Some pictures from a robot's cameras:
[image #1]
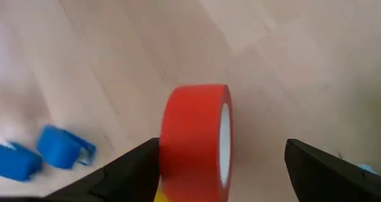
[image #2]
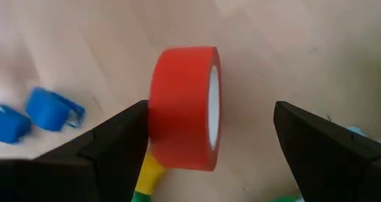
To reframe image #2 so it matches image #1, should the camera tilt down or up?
up

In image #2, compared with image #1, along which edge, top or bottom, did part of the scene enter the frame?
bottom

